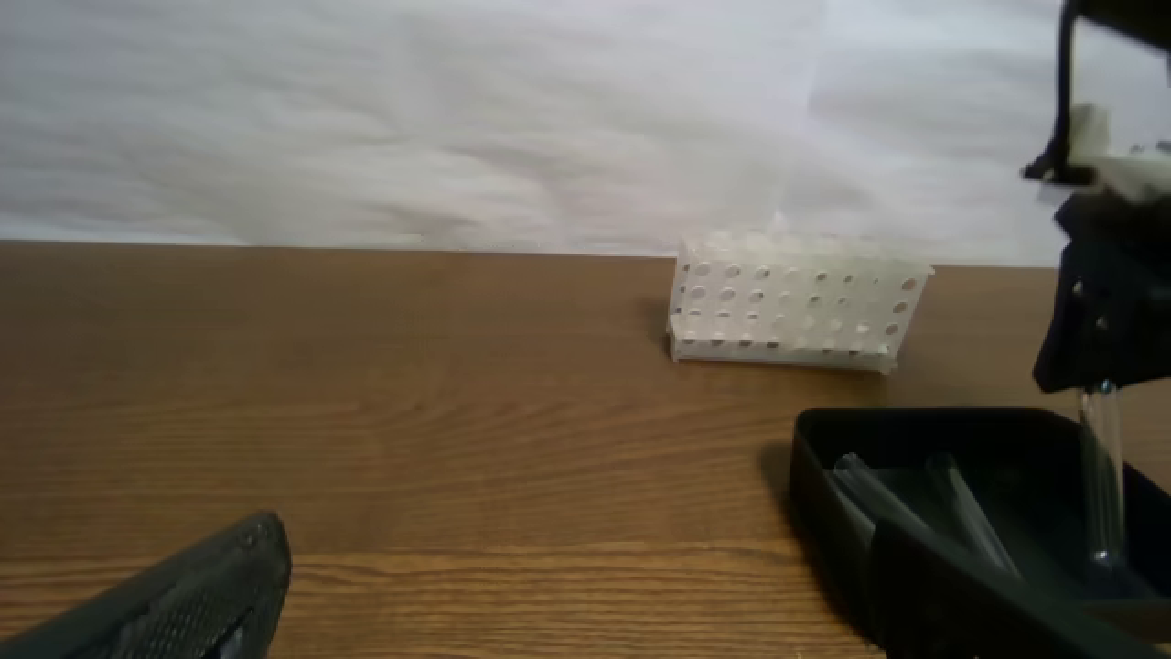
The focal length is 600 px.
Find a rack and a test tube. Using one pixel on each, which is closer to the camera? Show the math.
Rack: pixel (789, 301), depth: about 46.0 cm
Test tube: pixel (1104, 486), depth: about 31.0 cm
Depths: 31.0 < 46.0
Answer: test tube
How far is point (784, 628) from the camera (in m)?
0.276
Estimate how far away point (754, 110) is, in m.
0.580
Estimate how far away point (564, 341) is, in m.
0.488
